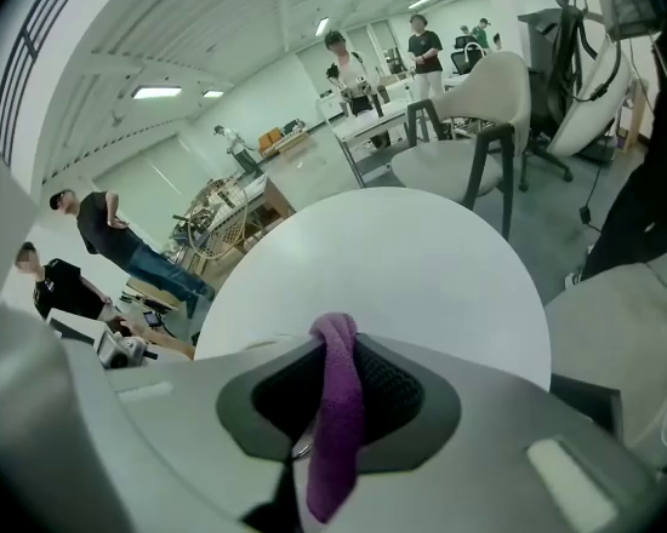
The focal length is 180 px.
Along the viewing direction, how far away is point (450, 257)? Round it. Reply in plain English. The camera is separated from point (450, 257) by 7 in.
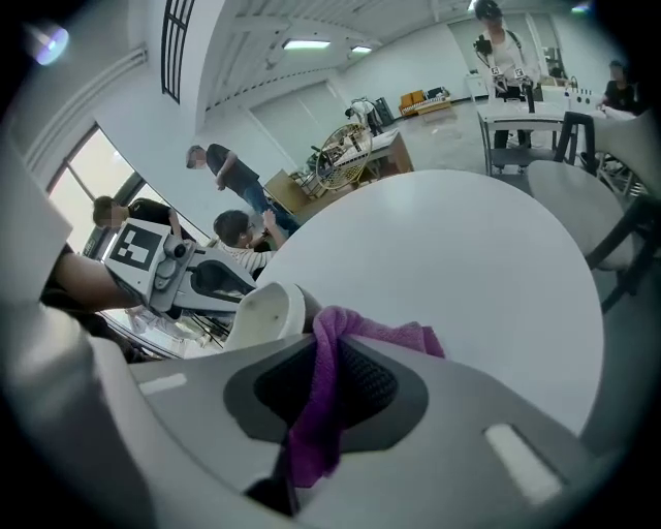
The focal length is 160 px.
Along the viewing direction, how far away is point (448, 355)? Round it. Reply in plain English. The camera is separated from point (448, 355) by 3 in.
